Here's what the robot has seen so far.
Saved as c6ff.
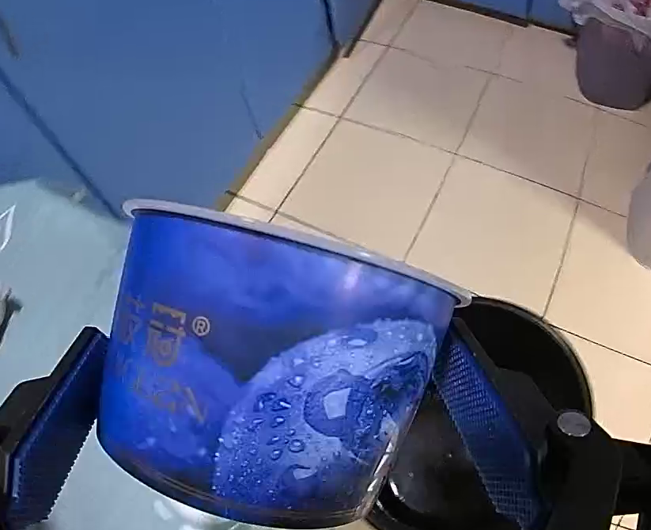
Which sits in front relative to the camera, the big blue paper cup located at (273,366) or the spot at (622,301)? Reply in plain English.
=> When the big blue paper cup located at (273,366) and the spot at (622,301) are compared by distance to the camera, the closer is the big blue paper cup located at (273,366).
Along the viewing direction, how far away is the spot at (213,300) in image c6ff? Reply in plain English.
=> Along the camera's viewing axis, the spot at (213,300) in image c6ff is 7.9 cm out.
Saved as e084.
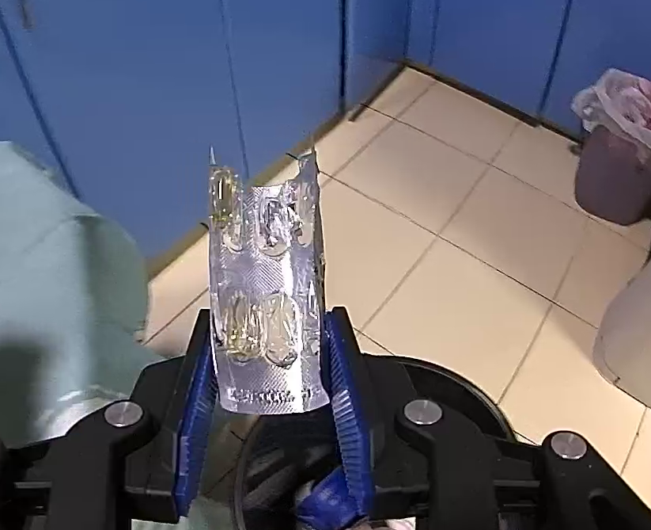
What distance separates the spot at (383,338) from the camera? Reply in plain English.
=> The spot at (383,338) lies at roughly 90.8 cm from the camera.
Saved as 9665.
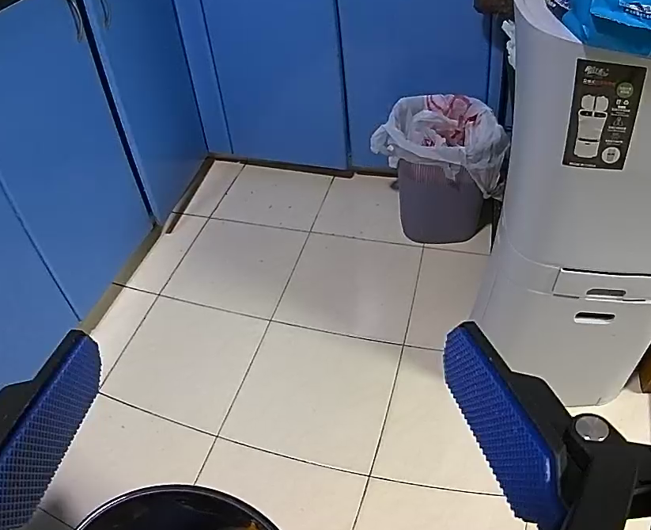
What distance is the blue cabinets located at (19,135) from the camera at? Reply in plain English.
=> In this image, the depth of the blue cabinets located at (19,135) is roughly 74.6 cm.
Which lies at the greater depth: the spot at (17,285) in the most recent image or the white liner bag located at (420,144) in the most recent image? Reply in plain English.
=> Of the two, the spot at (17,285) in the most recent image and the white liner bag located at (420,144) in the most recent image, the farther is the white liner bag located at (420,144) in the most recent image.
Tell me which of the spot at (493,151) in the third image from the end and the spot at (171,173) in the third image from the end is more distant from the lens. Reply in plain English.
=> Of the two, the spot at (493,151) in the third image from the end and the spot at (171,173) in the third image from the end, the farther is the spot at (493,151) in the third image from the end.
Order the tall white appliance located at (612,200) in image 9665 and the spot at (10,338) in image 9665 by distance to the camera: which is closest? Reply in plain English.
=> In the depth comparison of the tall white appliance located at (612,200) in image 9665 and the spot at (10,338) in image 9665, the closer one is the tall white appliance located at (612,200) in image 9665.
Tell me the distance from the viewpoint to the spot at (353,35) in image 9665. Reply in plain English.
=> The spot at (353,35) in image 9665 appears at a camera distance of 108.4 cm.
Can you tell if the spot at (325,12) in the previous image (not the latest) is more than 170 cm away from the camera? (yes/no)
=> No.
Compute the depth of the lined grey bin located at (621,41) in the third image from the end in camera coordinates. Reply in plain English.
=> In camera coordinates, the lined grey bin located at (621,41) in the third image from the end has a depth of 84.6 cm.
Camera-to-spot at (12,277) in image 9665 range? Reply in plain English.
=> The depth of the spot at (12,277) in image 9665 is 79.6 cm.
